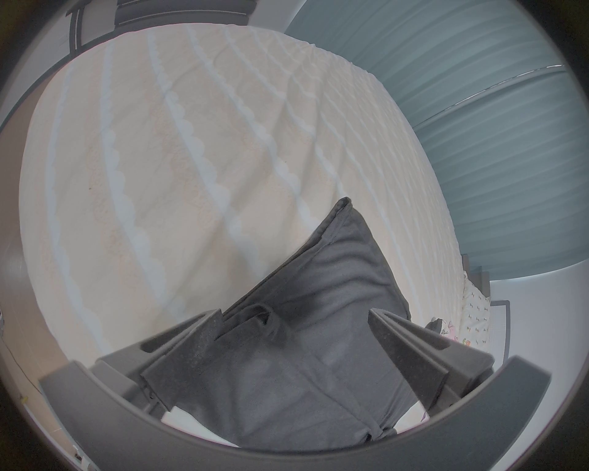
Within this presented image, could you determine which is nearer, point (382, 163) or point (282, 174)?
point (282, 174)

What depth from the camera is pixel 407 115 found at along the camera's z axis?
887 mm

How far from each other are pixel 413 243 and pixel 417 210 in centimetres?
12.4

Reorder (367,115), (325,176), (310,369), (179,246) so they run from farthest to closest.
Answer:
1. (367,115)
2. (325,176)
3. (310,369)
4. (179,246)

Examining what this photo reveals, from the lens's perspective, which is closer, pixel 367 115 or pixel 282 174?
pixel 282 174

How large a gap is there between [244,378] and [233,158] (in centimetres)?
20.7

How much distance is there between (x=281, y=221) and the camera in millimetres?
158

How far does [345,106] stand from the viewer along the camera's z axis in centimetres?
29.7

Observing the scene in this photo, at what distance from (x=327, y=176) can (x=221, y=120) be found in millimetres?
148

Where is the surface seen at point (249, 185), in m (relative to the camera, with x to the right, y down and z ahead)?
(-0.043, -0.048, 0.148)

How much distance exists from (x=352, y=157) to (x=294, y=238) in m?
0.193

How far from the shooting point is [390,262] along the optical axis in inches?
9.86

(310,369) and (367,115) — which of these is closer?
(310,369)

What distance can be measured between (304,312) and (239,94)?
277 millimetres

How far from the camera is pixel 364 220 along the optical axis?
0.758ft

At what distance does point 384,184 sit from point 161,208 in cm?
35.6

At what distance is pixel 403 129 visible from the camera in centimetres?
55.4

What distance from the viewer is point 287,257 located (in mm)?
155

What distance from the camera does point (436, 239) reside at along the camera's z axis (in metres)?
0.460

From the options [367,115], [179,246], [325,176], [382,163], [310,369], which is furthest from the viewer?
[367,115]

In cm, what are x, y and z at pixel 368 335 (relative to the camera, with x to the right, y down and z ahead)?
(10.5, 14.1, 19.0)

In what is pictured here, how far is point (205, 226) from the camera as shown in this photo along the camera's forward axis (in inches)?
4.81

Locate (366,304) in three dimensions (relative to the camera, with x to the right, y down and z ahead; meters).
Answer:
(0.099, 0.094, 0.196)
